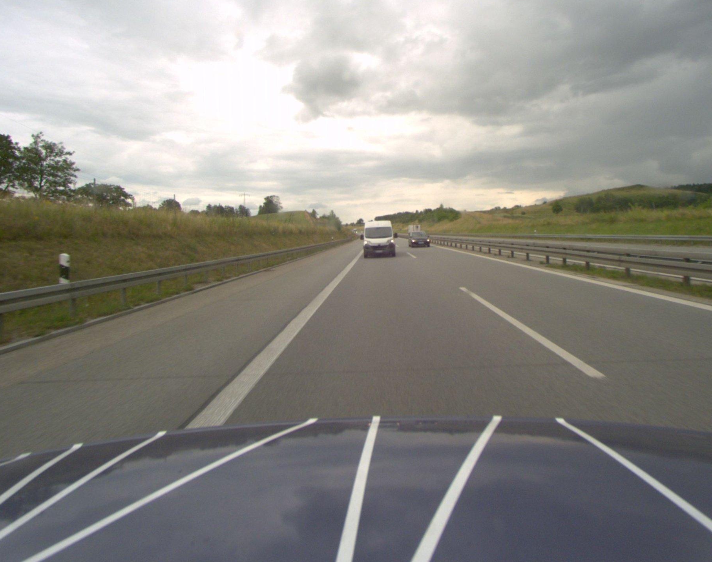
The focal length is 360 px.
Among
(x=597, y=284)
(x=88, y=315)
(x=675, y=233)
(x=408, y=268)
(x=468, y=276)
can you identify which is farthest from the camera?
(x=675, y=233)

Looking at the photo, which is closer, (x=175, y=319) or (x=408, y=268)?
(x=175, y=319)

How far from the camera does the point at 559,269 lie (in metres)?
12.9

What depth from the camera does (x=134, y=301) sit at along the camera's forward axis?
9.59 m

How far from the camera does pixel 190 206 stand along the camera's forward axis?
67.6 ft

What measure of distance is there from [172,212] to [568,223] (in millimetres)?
43895

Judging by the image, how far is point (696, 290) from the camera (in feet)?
27.1

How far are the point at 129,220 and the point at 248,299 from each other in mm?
7490

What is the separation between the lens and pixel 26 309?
6360 millimetres

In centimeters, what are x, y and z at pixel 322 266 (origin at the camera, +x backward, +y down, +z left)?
(-1933, -84, 173)

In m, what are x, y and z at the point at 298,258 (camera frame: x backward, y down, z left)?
(-25.02, -1.65, 3.93)

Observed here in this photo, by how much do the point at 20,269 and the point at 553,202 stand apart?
67248mm

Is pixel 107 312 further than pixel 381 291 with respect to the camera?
No

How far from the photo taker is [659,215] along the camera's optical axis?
29020 mm

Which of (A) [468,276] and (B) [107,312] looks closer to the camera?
(B) [107,312]

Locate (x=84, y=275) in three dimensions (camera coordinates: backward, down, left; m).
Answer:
(-9.91, -0.19, 7.08)

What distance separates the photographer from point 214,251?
1766cm

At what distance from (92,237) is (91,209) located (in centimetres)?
217

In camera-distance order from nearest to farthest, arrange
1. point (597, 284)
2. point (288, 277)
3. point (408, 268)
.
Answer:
point (597, 284)
point (288, 277)
point (408, 268)

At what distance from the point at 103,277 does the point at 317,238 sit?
3691cm

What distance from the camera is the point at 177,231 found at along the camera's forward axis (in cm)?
1666

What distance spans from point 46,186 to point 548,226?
57.8 m

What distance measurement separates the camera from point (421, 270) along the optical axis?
15.0 metres
